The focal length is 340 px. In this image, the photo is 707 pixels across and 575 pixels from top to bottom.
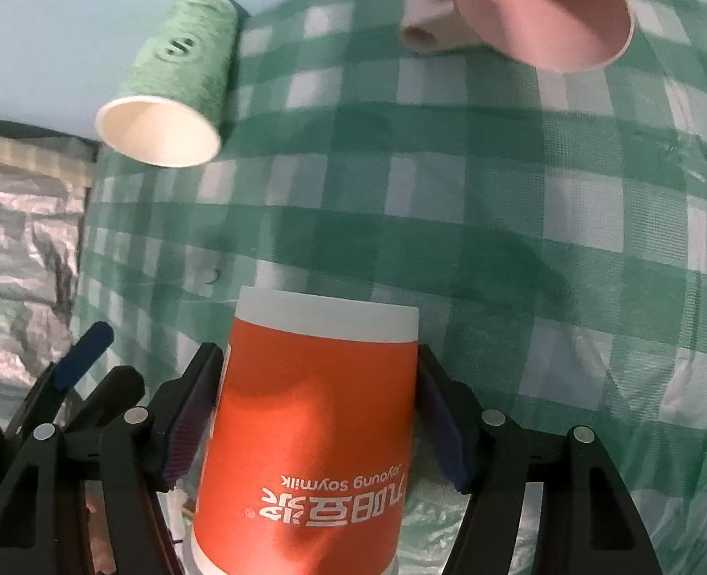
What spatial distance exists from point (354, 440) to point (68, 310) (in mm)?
614

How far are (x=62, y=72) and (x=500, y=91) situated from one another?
450mm

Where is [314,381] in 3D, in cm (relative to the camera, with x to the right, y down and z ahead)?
(-0.9, 2.3, 8.1)

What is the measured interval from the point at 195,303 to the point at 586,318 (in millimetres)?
223

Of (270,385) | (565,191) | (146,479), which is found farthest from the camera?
(565,191)

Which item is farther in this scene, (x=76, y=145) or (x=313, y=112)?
(x=76, y=145)

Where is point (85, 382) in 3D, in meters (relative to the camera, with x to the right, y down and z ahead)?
(-0.343, 0.133, 0.324)

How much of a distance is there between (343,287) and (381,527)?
0.107m

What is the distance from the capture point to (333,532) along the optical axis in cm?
7.5

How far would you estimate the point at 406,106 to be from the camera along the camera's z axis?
0.147 meters

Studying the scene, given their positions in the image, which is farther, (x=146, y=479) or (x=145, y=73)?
(x=145, y=73)

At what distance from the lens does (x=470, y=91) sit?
132mm

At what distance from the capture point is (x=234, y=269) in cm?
19.4

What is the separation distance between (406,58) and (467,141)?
0.199ft

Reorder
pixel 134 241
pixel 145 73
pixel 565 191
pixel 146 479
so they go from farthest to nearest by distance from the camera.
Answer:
pixel 134 241
pixel 145 73
pixel 565 191
pixel 146 479

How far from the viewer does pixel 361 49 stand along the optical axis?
6.26 inches

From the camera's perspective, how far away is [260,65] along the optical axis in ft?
0.641

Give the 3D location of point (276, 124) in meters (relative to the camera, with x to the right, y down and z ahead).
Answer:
(-0.046, -0.099, 0.185)

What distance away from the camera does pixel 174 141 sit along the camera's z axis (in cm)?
21.2

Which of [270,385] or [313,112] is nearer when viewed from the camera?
[270,385]

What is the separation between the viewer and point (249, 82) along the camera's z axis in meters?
0.199

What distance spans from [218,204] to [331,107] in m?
0.098

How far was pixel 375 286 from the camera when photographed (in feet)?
0.500
